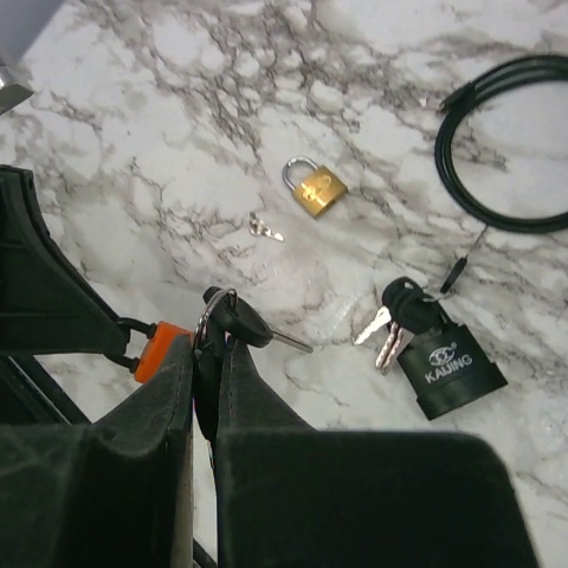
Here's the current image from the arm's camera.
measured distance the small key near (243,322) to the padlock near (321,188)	27 centimeters
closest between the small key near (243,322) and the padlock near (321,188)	The small key
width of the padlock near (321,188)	4 centimeters
